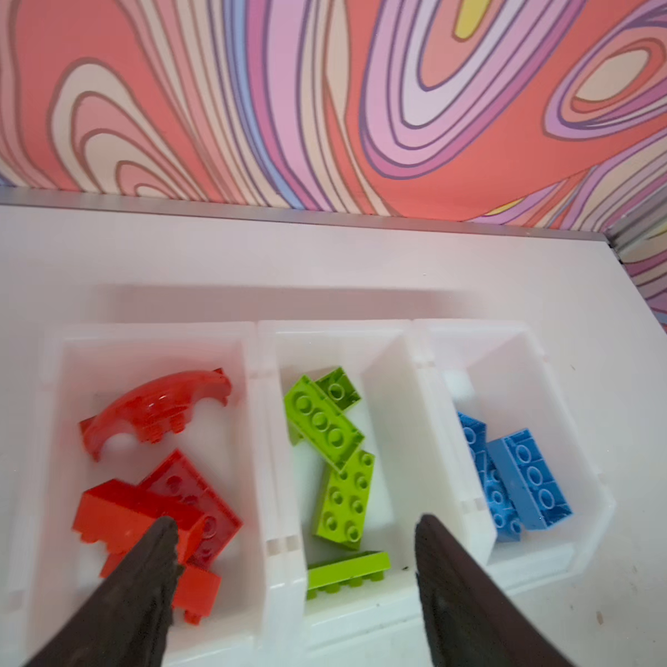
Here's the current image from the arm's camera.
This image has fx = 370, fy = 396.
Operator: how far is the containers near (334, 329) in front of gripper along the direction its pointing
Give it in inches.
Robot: 6.8 inches
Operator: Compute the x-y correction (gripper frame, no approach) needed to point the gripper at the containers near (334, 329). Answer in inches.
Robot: right 1.2 inches, down 1.3 inches
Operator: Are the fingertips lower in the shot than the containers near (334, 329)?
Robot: yes
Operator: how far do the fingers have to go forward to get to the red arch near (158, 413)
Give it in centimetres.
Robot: 12.5 centimetres
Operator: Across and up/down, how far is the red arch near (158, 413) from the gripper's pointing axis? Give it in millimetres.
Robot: left 84 millimetres, down 61 millimetres
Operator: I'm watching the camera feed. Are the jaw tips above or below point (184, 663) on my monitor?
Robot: above
